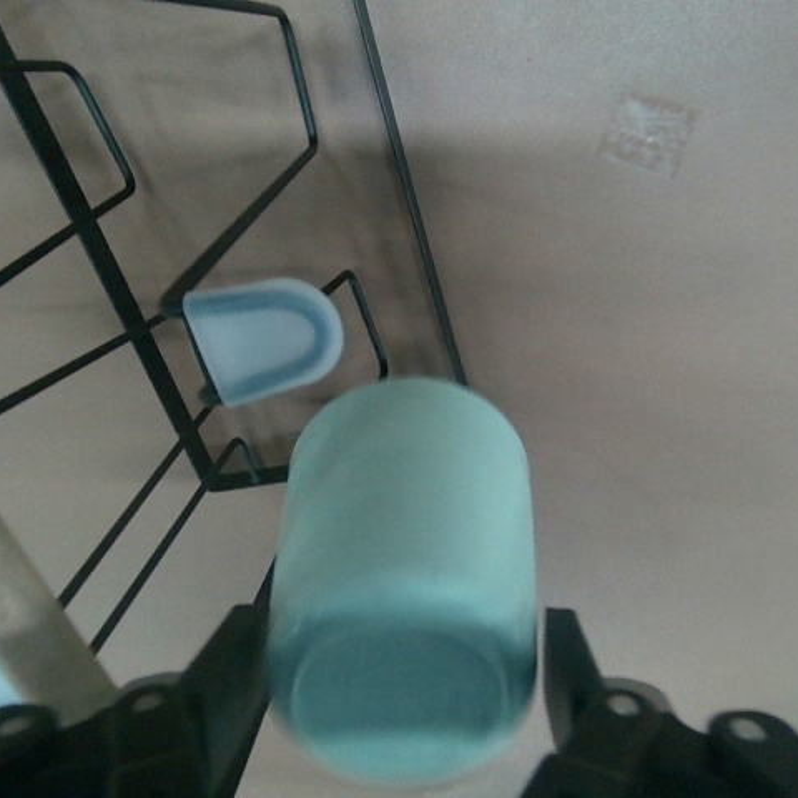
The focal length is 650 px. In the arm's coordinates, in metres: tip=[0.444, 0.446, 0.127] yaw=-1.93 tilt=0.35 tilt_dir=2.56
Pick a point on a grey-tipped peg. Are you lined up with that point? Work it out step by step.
Grey-tipped peg: pixel (263, 338)
Going straight down, the gripper lands at: (409, 635)
Gap right in the picture ≈ -0.020 m
Gap up in the picture ≈ 0.088 m
Picture right, in the arm's axes = (cos(yaw), sin(yaw)) = (cos(-1.93), sin(-1.93)) = (-0.352, -0.936)
Picture up, in the arm's axes = (-sin(yaw), cos(yaw)) = (0.936, -0.352)
Move = gap right × picture right + gap up × picture up = -0.020 × (-0.352, -0.936) + 0.088 × (0.936, -0.352) = (0.089, -0.012) m
Target = tip + move = (0.444, 0.446) + (0.089, -0.012) = (0.533, 0.434) m
Distance to move = √(0.089² + (-0.012)²) = 0.090 m
Lined up (within 0.02 m)? 0.090 ≥ 0.02, so no
